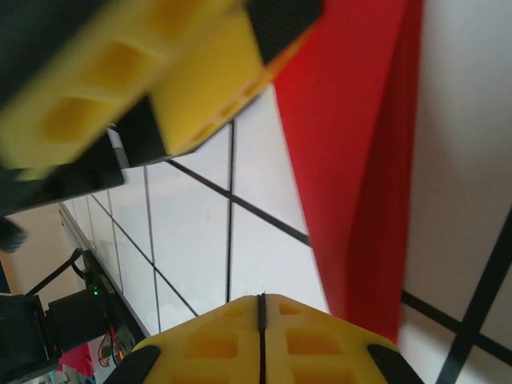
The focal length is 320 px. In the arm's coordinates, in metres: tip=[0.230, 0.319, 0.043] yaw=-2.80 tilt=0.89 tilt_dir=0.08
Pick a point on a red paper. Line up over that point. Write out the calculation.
Red paper: at (360, 160)
Going straight down, the gripper lands at: (326, 278)
Error right in the picture ≈ 0.012 m
Error up in the picture ≈ 0.042 m
Picture right, in the arm's axes = (cos(yaw), sin(yaw)) = (cos(-2.80), sin(-2.80)) = (-0.942, -0.335)
Picture up, in the arm's axes = (-sin(yaw), cos(yaw)) = (0.335, -0.942)
Move = error right × picture right + error up × picture up = 0.012 × (-0.942, -0.335) + 0.042 × (0.335, -0.942) = (0.003, -0.044) m
New position = tip + move = (0.230, 0.319) + (0.003, -0.044) = (0.233, 0.275) m
Distance to move = √(0.003² + (-0.044)²) = 0.044 m
Lined up already (within 0.02 m)? 0.044 ≥ 0.02, so no
